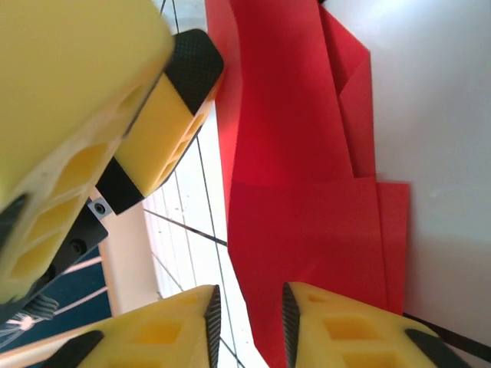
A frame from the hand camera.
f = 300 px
Question: In 3D, how far are the fingertips from the red paper at (x=292, y=234)?
Answer: 3.1 centimeters

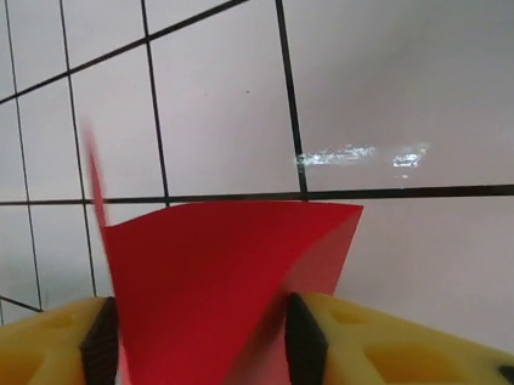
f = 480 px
Question: In 3D, how far are the fingertips from the red paper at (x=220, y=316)?
Answer: 0.6 centimeters

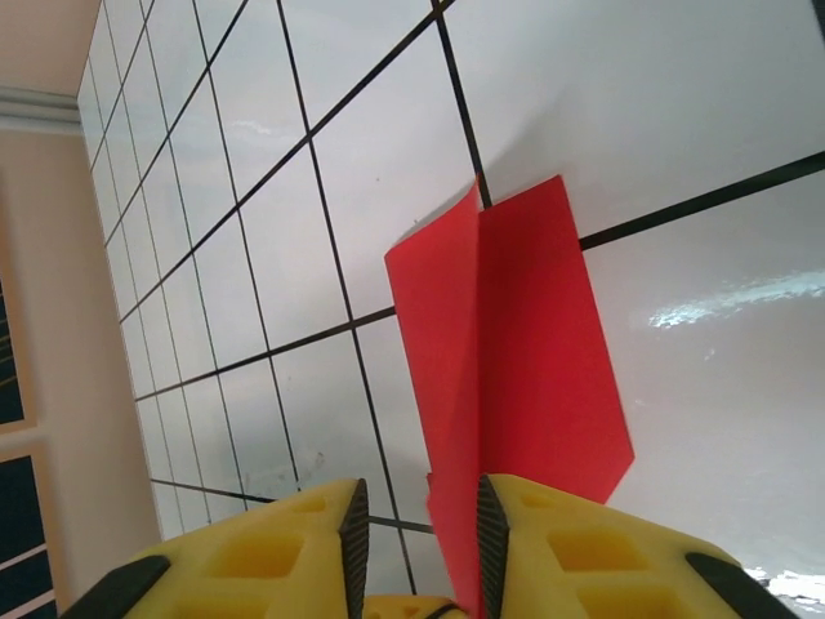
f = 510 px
Question: In 3D, how far are the fingertips from the red paper at (x=517, y=393)?
Answer: 9.7 centimeters

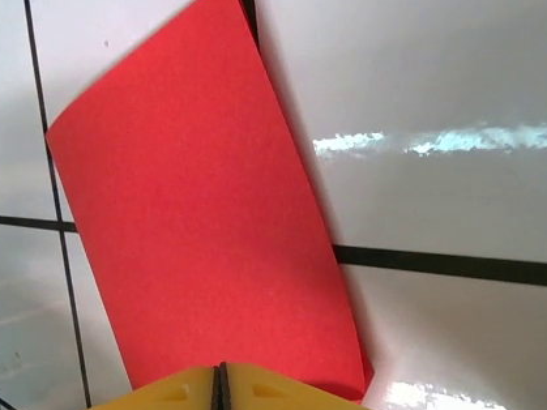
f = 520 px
Question: In 3D, how far are the fingertips from the red paper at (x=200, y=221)?
Answer: 5.2 centimeters

